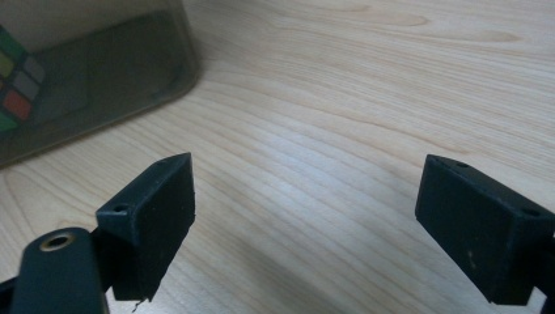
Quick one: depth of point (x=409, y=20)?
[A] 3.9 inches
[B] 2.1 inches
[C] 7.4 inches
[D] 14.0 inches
[C]
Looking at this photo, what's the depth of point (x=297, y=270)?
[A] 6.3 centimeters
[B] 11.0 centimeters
[B]
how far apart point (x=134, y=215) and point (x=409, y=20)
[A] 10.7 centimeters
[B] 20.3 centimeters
[B]
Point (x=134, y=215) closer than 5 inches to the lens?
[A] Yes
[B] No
[A]
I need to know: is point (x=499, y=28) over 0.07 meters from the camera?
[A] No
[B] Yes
[B]
